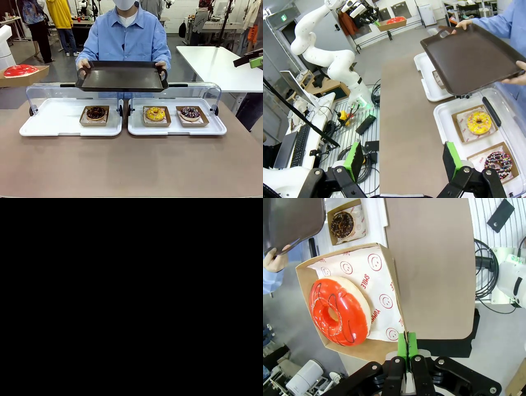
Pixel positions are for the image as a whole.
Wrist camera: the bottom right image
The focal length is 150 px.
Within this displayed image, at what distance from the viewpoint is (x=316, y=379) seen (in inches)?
94.21

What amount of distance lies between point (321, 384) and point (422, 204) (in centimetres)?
344.6

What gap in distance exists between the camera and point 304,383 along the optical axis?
2086mm

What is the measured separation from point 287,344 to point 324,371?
130.5 cm

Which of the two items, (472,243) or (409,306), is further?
(409,306)

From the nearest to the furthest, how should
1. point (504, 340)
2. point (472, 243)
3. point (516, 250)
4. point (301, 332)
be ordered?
point (472, 243), point (516, 250), point (504, 340), point (301, 332)

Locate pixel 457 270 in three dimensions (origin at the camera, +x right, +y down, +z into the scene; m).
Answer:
(0.193, -0.087, 0.424)

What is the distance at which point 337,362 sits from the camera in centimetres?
233.4

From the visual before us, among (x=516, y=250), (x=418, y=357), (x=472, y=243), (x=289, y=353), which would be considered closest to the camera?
(x=418, y=357)

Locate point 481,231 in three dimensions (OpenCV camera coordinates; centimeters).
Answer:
(33.3, -25.6, 46.4)

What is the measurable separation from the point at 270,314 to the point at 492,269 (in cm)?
410.2

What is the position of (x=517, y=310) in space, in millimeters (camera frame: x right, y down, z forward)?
(1128, 100, 1027)

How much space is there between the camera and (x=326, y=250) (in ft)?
1.706

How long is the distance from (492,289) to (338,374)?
2873mm

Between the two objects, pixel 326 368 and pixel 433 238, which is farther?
pixel 326 368

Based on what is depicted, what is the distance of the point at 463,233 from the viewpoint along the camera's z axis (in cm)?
37.6

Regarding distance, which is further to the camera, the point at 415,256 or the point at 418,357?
the point at 415,256

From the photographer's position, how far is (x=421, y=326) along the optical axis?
531 mm

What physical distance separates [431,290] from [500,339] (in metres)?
1.270

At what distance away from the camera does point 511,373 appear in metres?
1.341

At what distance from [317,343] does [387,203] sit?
100.96 inches

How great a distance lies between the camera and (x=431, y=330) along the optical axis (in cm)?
52.6

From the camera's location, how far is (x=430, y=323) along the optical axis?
0.517 m
